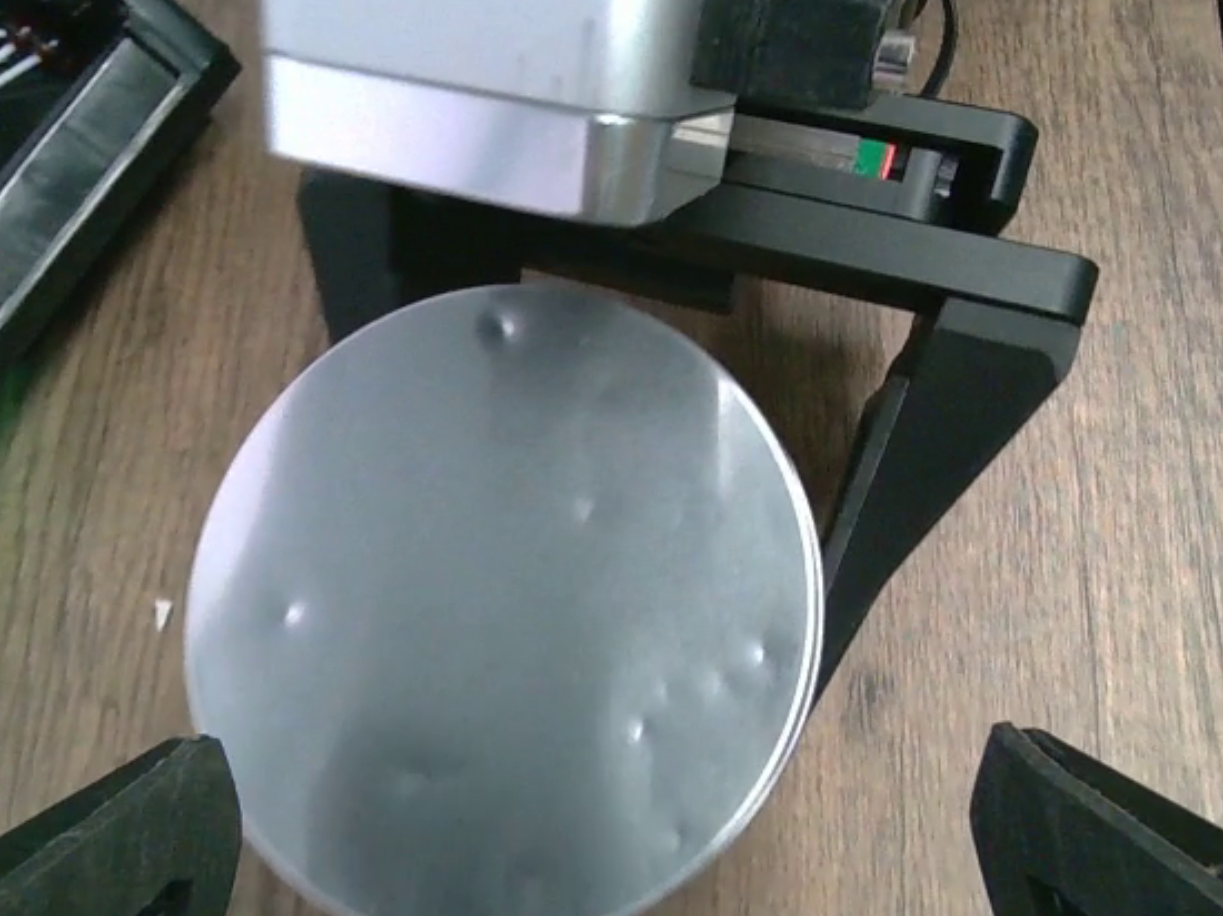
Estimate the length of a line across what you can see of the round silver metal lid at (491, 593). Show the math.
Actual size ≈ 8.7 cm
Edge pixels: (360, 331), (647, 906)
Size in pixels = sqrt((647 - 360)^2 + (906 - 331)^2) = 643 px
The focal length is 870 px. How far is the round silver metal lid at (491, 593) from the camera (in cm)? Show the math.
Distance = focal length * actual size / size in pixels = 870 * 8.7 / 643 = 11.8 cm
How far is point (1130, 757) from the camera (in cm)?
17.8
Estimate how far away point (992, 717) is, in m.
0.18
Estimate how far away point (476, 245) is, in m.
0.16
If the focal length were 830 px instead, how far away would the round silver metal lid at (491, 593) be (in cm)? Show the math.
Distance = focal length * actual size / size in pixels = 830 * 8.7 / 643 = 11.2 cm
